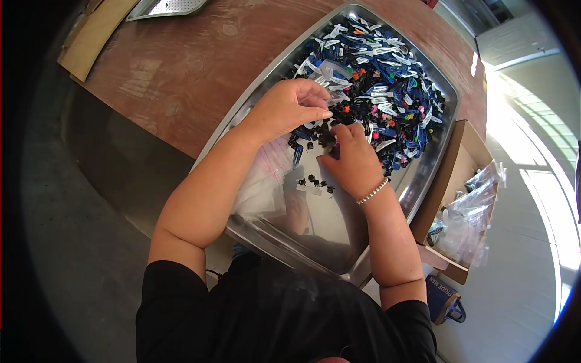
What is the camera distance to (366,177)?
25.1 centimetres

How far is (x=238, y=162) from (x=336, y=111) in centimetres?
20.4

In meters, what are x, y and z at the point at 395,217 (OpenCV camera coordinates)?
(0.132, 0.053, 0.250)

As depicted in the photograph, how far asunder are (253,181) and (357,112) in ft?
0.748

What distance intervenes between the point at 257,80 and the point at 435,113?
1.337ft

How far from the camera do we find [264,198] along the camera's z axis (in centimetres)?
31.9

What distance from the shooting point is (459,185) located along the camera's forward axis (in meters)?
0.393

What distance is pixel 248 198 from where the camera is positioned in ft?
1.027

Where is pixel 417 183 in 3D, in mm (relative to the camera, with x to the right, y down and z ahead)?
(247, 4, 363)

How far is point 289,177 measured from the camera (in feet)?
2.354

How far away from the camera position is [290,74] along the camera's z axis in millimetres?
313

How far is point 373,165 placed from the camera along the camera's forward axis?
0.851ft

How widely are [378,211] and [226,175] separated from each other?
8.33 inches

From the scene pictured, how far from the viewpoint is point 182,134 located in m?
0.298

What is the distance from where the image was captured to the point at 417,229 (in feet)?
1.032

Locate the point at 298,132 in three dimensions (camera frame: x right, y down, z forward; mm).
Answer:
(-14, -87, 321)
